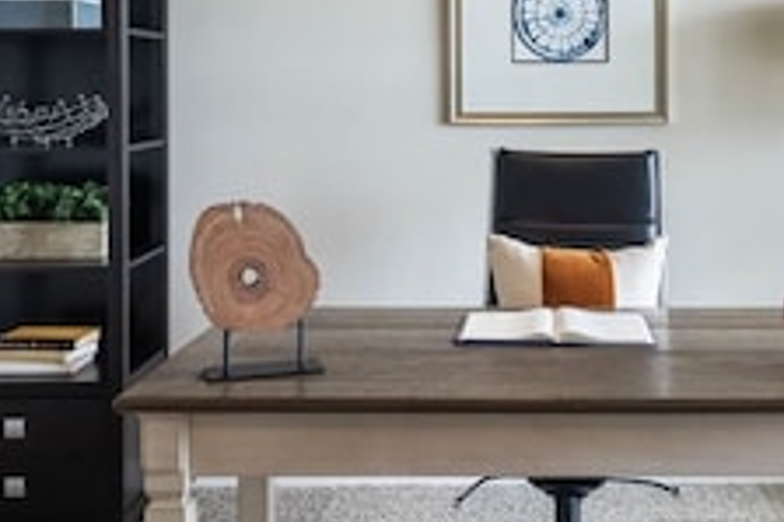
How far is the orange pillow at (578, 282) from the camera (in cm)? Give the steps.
Endpoints: (541, 278), (616, 278)
Actual size ~ 17.1 cm
Size in the image = 616 - 541 = 75 px
Focal length ~ 1140 px
Depth = focal length * actual size / size in the image = 1140 * 17.1 / 75 = 259.9 cm
